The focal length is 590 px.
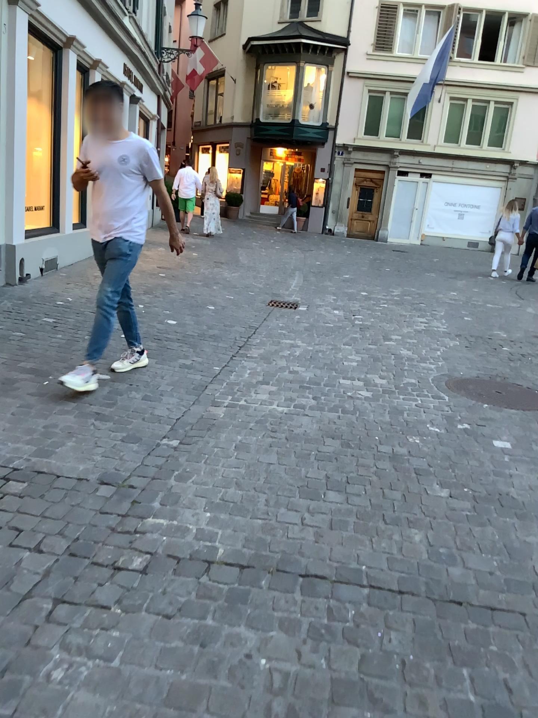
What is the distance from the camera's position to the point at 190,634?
5.56ft

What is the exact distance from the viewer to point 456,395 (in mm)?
4090

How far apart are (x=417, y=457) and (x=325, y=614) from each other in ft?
4.51

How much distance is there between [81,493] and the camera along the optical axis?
2.40m

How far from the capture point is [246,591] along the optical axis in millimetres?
1888

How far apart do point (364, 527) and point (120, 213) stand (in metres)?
2.23

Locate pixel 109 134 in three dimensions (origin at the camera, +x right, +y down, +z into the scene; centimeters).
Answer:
(-90, -123, 337)

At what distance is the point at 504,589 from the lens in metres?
2.02

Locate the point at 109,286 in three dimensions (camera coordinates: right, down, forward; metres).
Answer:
(-0.93, -0.38, 3.48)

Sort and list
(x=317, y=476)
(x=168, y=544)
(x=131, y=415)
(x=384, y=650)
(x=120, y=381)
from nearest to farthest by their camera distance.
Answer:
(x=384, y=650) < (x=168, y=544) < (x=317, y=476) < (x=131, y=415) < (x=120, y=381)

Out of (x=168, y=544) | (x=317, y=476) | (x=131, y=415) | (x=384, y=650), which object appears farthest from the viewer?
(x=131, y=415)

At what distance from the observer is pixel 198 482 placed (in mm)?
2600

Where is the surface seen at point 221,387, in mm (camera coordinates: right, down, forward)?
(-304, 235, 3885)

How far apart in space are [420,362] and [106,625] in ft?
11.8

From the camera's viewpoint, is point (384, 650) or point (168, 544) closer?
point (384, 650)

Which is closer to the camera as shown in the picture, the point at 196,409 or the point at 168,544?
the point at 168,544

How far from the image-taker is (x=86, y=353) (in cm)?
359

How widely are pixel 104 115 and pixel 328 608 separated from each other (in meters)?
2.76

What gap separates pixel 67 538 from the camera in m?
2.10

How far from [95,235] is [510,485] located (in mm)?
2617

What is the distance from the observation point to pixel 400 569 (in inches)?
81.7

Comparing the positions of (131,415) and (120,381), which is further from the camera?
(120,381)

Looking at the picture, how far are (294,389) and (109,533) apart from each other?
1977 millimetres
